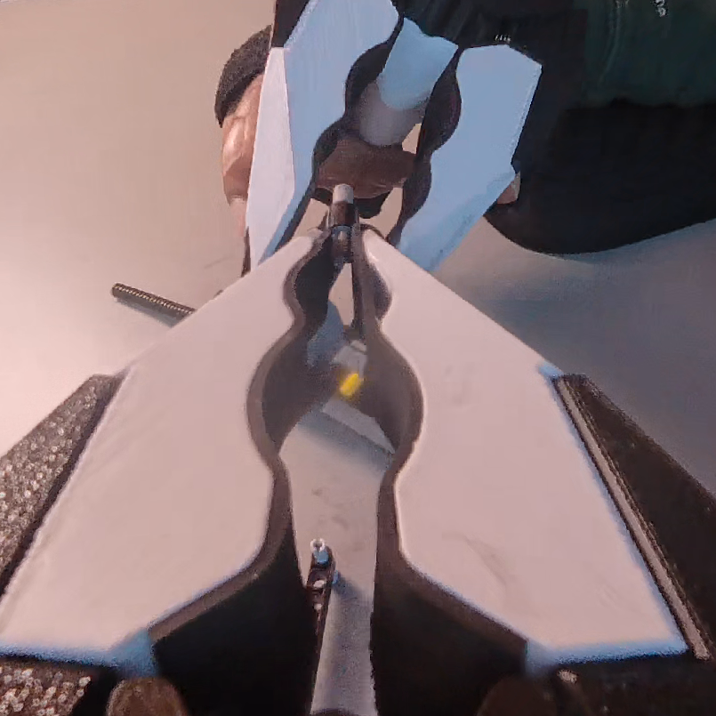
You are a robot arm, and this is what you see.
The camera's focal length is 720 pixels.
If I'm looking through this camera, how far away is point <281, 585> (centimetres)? Point <281, 585> sits about 7.5 centimetres away.
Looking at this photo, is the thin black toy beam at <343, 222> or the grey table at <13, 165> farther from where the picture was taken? The grey table.
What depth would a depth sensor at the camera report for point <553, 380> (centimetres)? It's roughly 9.8 centimetres from the lens.
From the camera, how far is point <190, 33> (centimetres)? Looks like 54.1 centimetres.
